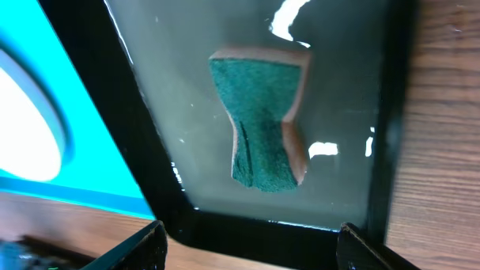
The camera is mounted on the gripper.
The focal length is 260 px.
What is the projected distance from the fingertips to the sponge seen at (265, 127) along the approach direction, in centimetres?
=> Roughly 7.5 centimetres.
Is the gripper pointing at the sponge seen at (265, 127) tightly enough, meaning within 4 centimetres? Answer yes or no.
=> Yes
